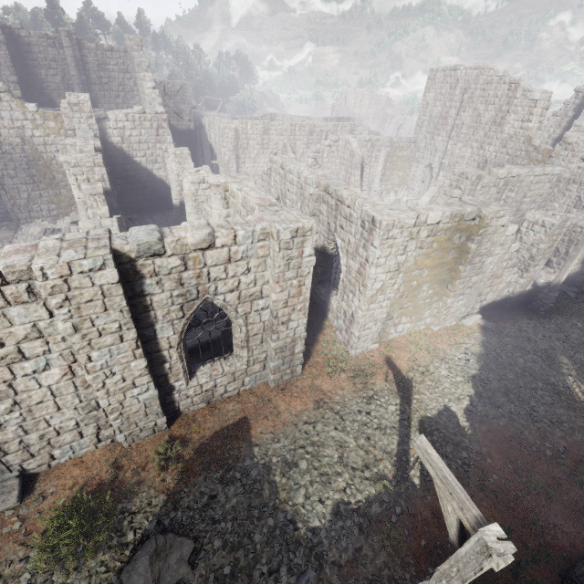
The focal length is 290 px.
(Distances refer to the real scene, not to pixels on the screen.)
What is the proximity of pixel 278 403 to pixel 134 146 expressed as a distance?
21814mm

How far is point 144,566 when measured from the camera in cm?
645

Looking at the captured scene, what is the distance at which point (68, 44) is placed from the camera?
2345 centimetres

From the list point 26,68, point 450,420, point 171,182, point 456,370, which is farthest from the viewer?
point 26,68

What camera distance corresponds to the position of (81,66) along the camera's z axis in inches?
969

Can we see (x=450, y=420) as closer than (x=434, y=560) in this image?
No

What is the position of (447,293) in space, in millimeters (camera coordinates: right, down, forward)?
(6943, 61, 13031)

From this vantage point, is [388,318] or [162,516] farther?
[388,318]

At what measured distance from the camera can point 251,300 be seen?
345 inches

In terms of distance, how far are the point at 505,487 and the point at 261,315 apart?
8.60 m

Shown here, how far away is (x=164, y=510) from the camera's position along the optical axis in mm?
7648

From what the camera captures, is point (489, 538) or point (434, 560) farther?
point (434, 560)

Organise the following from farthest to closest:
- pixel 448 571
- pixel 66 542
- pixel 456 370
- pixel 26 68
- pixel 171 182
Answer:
1. pixel 26 68
2. pixel 171 182
3. pixel 456 370
4. pixel 66 542
5. pixel 448 571

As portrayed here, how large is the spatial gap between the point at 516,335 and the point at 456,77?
25250 mm

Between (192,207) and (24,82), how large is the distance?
21.4 metres

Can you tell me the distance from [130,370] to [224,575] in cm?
522

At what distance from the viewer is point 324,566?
269 inches

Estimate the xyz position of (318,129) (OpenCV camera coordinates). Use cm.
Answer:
(275, -1663, 2981)

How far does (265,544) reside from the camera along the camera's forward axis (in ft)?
23.4

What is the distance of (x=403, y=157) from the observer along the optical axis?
103 ft

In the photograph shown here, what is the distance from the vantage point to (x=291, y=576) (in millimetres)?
6648

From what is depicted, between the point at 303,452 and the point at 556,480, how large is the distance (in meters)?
7.42

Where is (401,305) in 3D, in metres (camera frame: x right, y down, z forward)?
(4.61, 0.56, 12.35)
